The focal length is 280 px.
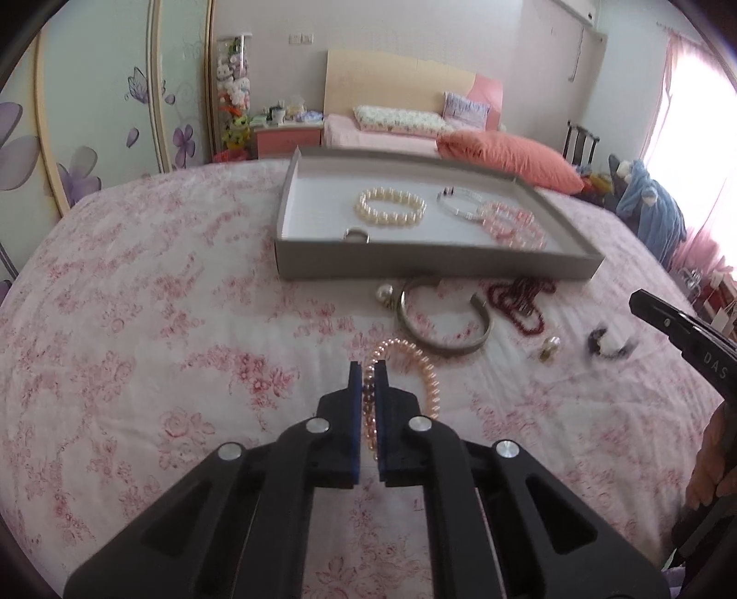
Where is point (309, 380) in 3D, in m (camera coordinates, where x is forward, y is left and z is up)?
(0.146, 0.031, -0.043)

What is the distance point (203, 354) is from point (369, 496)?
12.0 cm

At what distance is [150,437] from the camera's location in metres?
0.104

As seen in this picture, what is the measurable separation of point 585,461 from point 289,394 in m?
0.188

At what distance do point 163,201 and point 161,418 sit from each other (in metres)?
0.273

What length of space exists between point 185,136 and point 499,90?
95.90 inches

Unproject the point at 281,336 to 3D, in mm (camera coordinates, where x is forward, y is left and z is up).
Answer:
(163, 52, -21)

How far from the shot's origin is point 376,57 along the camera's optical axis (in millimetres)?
1488

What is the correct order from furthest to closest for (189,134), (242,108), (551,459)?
(242,108), (189,134), (551,459)

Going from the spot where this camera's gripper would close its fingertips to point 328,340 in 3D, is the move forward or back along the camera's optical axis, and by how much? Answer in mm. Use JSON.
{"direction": "forward", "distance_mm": 35}

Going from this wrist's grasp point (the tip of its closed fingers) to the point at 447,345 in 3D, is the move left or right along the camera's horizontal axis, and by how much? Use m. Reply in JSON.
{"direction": "right", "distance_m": 0.049}

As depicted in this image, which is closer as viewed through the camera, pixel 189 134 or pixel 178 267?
pixel 178 267

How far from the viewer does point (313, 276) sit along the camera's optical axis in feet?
0.639

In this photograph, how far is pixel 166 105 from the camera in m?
0.922

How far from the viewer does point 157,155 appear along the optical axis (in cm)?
100.2

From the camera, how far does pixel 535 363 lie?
0.168 metres

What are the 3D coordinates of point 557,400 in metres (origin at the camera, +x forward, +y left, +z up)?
(0.149, -0.127, -0.067)

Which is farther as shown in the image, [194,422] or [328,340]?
[328,340]

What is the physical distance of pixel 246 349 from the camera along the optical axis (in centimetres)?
15.3

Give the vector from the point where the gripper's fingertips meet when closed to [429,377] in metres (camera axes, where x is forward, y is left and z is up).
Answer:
(0.024, -0.036, -0.009)

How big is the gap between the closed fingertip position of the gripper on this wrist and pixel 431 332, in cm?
6.5

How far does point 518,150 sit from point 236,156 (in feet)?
5.638

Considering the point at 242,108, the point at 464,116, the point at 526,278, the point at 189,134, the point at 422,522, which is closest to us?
the point at 422,522

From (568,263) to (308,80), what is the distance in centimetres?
218.2

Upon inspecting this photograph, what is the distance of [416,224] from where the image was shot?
266 millimetres

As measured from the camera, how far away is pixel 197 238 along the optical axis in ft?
0.713

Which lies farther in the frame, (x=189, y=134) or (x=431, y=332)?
(x=189, y=134)
